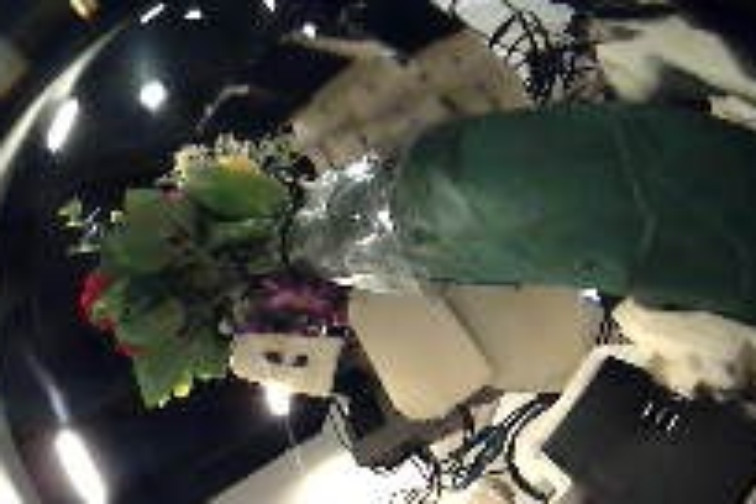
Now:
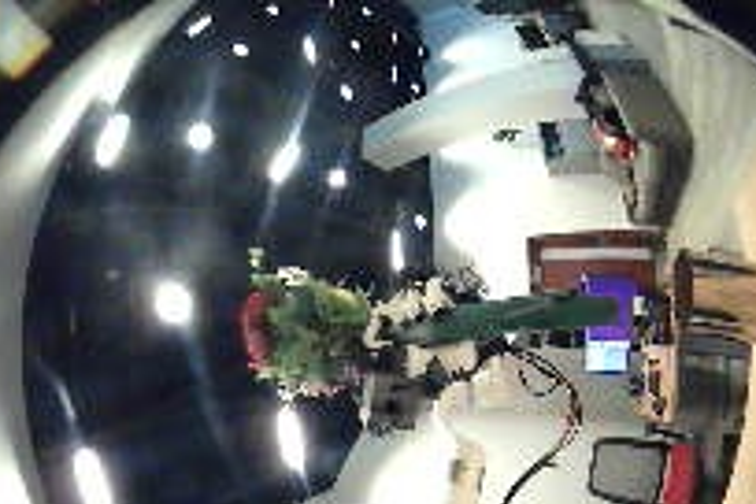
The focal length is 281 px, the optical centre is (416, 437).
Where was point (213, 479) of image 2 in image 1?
[199, 437]
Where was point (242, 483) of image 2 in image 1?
[231, 437]
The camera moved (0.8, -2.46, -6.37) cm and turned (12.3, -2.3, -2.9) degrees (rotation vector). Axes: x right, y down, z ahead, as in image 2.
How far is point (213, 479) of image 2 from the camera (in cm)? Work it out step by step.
Match in image 1: (199, 437)
Lens distortion: too large to triangulate
Estimated depth ≈ 263.3 cm
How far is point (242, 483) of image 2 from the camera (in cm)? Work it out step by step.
Match in image 1: (231, 437)
Lens distortion: too large to triangulate
Estimated depth ≈ 294.2 cm
